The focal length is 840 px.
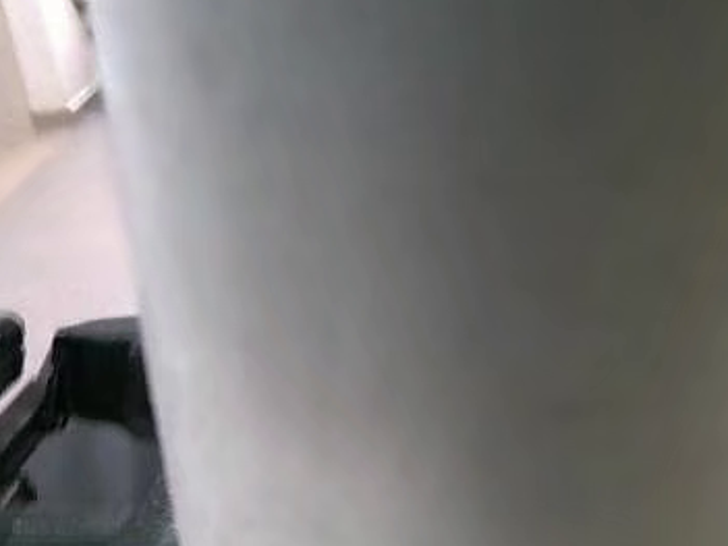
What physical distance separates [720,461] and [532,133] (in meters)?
0.023

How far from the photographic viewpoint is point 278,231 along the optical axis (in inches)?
1.95

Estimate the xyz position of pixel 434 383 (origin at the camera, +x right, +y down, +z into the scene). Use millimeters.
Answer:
(4, 6, 49)

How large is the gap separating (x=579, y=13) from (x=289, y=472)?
0.033 m

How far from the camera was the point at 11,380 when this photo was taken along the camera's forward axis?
195 mm

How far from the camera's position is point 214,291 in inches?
2.13

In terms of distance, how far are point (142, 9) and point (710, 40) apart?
0.103 ft

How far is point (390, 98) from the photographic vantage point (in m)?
0.045

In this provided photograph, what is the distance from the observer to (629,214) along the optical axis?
0.044 m

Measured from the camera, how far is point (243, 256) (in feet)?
0.169

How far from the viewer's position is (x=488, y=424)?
0.049m

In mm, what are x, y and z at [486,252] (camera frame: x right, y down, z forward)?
(7, -1, 46)

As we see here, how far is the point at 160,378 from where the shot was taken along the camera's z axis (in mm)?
62

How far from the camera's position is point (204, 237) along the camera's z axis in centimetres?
5.3

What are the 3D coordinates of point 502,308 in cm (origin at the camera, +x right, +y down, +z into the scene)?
(0.8, 0.2, 4.6)
